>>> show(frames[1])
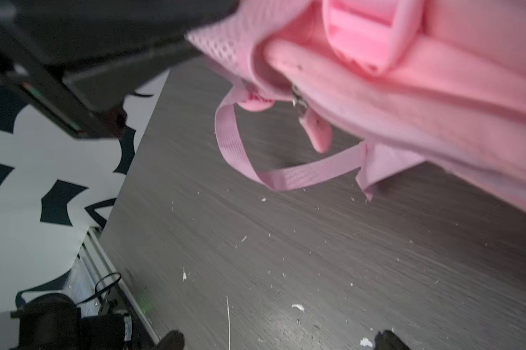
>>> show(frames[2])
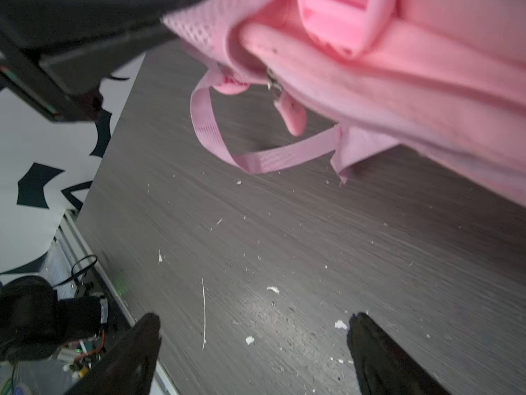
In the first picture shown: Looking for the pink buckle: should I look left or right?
right
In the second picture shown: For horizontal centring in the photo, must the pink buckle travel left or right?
left
